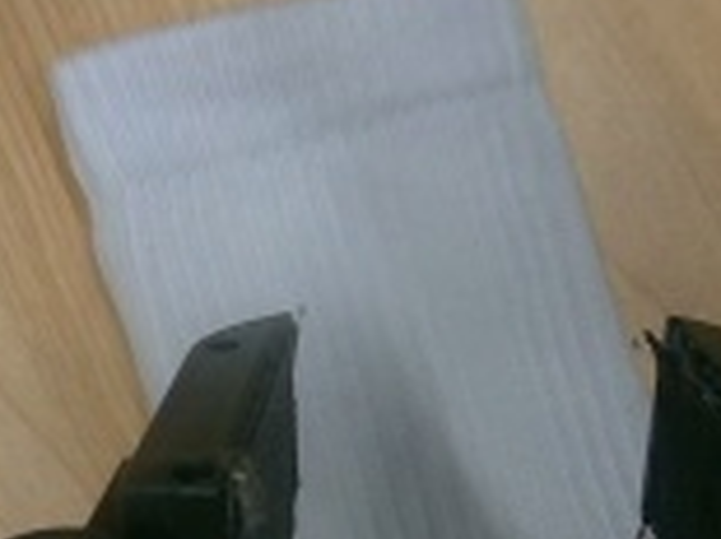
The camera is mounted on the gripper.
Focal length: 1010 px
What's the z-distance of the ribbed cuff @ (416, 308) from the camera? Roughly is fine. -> It's about 15 cm away.
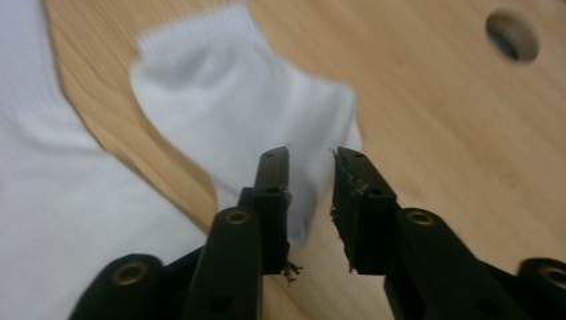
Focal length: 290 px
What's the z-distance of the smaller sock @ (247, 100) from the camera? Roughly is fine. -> It's about 17 cm away.
